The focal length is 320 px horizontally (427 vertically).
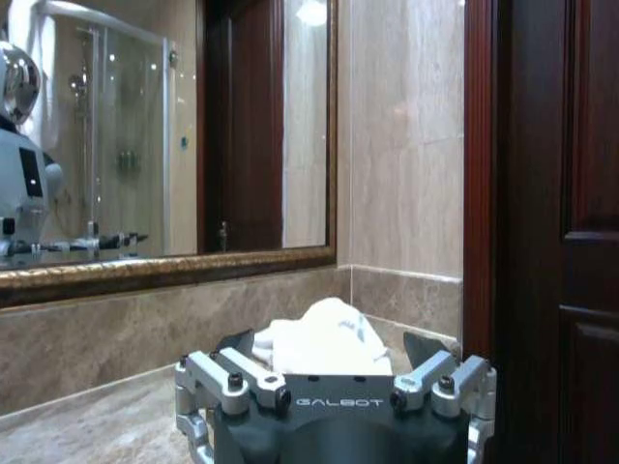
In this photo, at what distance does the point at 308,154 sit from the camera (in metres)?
1.209

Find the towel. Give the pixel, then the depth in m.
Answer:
(323,338), 0.616 m

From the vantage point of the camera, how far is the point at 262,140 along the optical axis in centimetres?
156.0

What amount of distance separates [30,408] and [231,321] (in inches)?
14.07

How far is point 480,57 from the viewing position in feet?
2.563

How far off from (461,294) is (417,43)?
554mm

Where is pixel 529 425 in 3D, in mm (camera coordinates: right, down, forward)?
(546, 363, 804)

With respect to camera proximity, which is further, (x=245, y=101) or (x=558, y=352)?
(x=245, y=101)

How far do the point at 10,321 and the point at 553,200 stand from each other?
1.101 metres

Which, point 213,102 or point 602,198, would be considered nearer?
point 602,198

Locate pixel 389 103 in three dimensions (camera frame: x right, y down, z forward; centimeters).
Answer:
(23.2, -31.0, 98.9)

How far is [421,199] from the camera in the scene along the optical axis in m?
0.914

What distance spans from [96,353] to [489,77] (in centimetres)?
95.3

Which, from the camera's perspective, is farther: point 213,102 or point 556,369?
point 213,102

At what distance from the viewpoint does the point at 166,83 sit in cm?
211.0

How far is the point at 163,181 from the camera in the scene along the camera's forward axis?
83.04 inches

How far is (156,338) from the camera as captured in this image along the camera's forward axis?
0.627m

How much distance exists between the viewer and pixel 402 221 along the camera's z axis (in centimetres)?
95.4
